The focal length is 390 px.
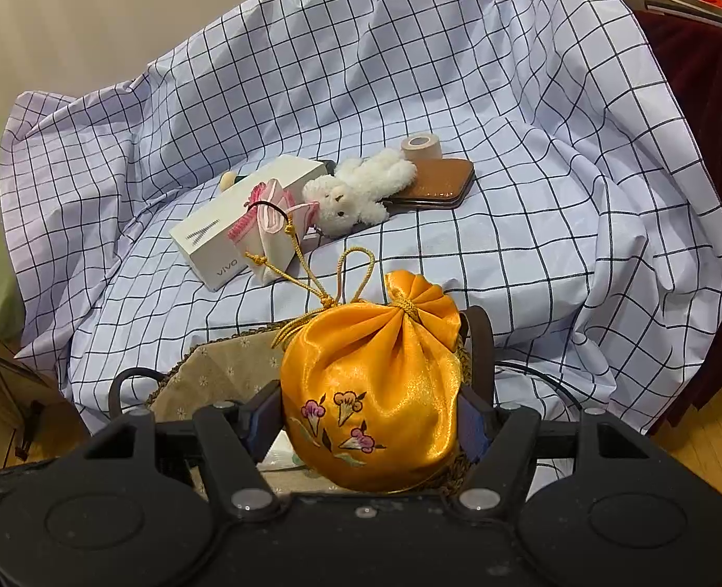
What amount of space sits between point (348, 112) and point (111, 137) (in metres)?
0.437

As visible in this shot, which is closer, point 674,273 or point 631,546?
point 631,546

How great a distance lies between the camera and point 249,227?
0.329m

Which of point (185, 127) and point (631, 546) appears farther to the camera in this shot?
point (185, 127)

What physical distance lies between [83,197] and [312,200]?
15.89 inches

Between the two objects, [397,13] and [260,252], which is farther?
[397,13]

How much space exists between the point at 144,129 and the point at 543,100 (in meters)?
0.652

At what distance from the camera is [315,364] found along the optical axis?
0.409 ft

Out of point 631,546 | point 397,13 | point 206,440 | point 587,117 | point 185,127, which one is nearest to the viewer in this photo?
point 631,546

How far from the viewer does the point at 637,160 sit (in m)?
0.277

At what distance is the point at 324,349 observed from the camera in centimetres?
12.8

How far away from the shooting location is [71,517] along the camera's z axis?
0.134ft

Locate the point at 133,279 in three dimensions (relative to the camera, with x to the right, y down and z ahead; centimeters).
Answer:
(-31.3, -2.0, 47.0)

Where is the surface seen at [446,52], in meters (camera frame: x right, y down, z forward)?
(0.122, -0.350, 0.480)

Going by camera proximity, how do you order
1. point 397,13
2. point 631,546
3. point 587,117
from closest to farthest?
point 631,546 < point 587,117 < point 397,13

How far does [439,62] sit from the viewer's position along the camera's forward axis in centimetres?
49.1

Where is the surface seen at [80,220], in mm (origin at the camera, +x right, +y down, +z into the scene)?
(-434, -112, 480)

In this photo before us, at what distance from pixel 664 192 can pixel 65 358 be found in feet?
2.431

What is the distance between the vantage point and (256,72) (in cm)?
54.3

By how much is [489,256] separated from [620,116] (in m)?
0.182

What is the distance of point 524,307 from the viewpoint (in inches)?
11.46

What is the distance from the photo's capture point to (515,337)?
0.993ft

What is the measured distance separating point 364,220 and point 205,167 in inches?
15.46
